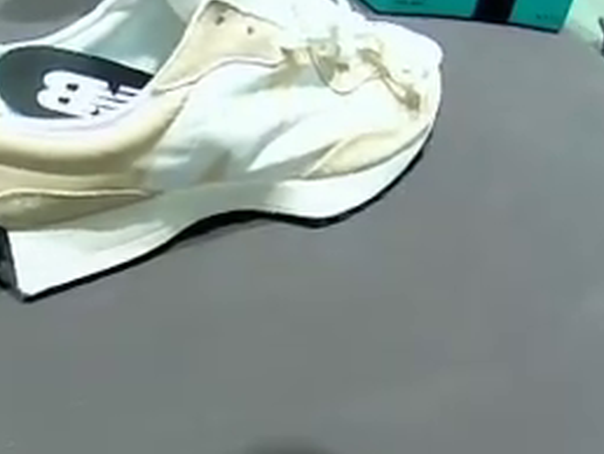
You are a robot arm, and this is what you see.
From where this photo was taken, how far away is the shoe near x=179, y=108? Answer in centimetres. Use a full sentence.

In this image, the depth of the shoe near x=179, y=108 is roughly 18 centimetres.

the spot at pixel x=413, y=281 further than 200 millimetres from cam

yes

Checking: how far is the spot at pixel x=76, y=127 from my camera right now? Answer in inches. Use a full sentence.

The spot at pixel x=76, y=127 lies at roughly 7 inches from the camera.

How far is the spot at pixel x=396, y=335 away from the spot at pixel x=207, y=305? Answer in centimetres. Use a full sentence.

The 3D distance between the spot at pixel x=396, y=335 and the spot at pixel x=207, y=305 comes to 9 centimetres.

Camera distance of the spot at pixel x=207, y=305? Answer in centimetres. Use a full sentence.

Relative to the camera, the spot at pixel x=207, y=305 sits at a depth of 22 centimetres.

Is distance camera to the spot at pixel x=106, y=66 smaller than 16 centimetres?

no

